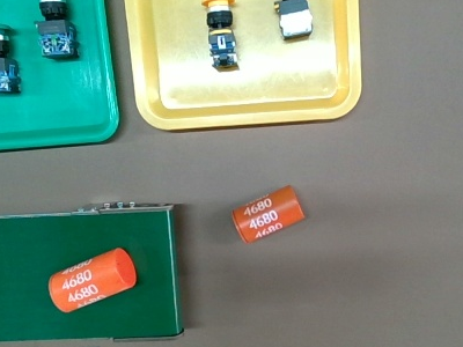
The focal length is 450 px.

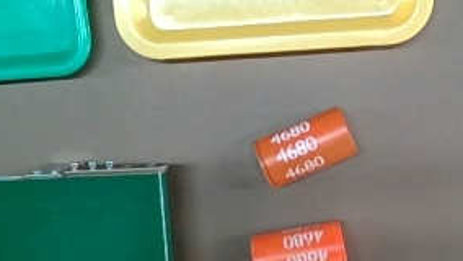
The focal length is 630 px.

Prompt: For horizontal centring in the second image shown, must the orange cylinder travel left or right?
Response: Left.

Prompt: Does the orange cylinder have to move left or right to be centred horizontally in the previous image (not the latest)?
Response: Right.

